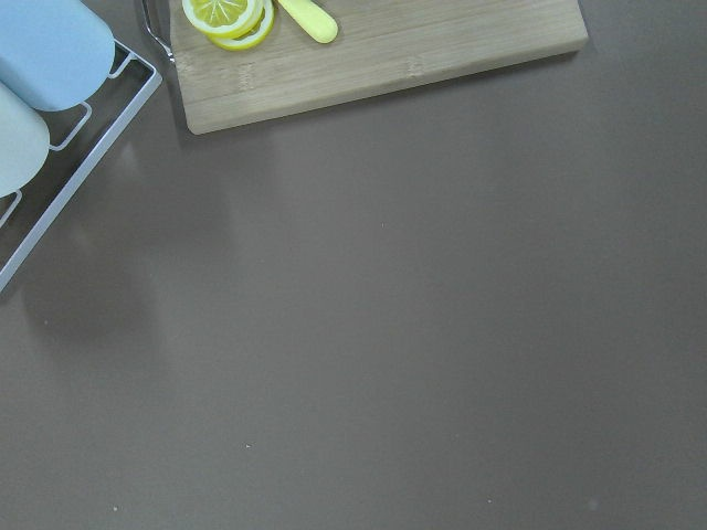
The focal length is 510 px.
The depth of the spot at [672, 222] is 40.9 centimeters.
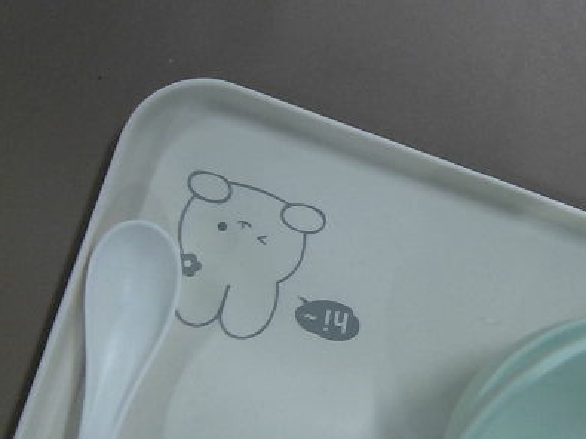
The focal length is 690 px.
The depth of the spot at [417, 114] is 29.9 centimeters.
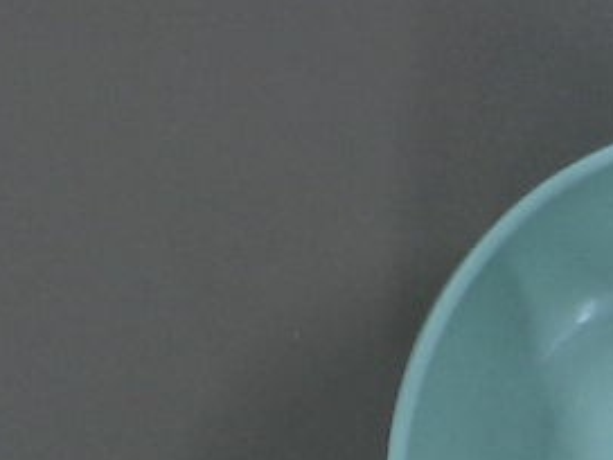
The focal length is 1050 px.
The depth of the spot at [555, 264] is 21.9 centimeters.
